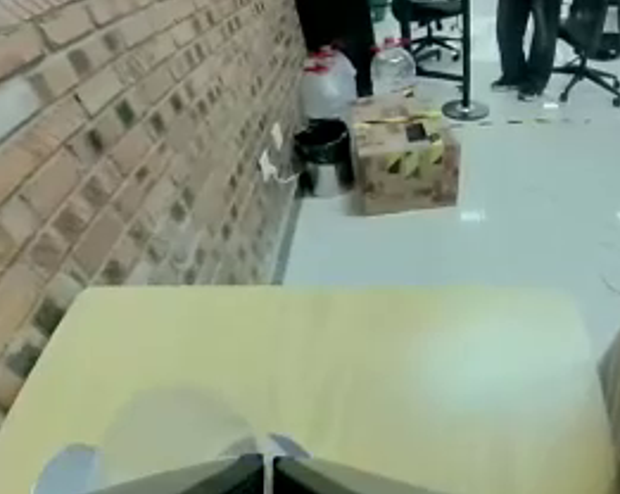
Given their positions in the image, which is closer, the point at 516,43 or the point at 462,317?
the point at 462,317

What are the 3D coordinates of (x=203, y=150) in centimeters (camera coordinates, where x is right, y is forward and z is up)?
(-26.5, 87.3, 24.8)

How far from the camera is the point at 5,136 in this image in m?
0.357

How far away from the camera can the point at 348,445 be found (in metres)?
0.252

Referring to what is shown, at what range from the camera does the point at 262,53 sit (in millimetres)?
1349

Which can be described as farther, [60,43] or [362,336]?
[60,43]

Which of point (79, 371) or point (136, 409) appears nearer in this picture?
point (136, 409)

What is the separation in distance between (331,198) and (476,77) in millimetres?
1747

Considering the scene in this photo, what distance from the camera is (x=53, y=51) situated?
42.5 centimetres

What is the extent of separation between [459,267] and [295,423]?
1183 millimetres

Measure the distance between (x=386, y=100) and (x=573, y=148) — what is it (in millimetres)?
1060

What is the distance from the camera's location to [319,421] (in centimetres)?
27.1

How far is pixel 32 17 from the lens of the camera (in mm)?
382

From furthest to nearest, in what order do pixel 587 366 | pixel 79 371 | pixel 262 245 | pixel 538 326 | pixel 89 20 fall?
pixel 262 245, pixel 89 20, pixel 79 371, pixel 538 326, pixel 587 366

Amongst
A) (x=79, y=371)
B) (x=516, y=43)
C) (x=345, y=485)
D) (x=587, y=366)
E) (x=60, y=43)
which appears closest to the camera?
(x=345, y=485)

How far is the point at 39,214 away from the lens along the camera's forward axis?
40.6 centimetres

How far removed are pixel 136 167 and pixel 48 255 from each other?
0.260 m

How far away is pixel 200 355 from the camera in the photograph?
34.0 cm

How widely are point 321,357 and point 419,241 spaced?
120.7cm

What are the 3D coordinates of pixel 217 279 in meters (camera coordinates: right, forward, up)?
(-0.240, 0.906, -0.081)

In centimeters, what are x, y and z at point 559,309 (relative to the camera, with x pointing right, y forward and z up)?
(23.3, 30.2, -5.3)

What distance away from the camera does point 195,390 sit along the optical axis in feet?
1.020

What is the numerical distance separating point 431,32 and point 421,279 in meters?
2.801
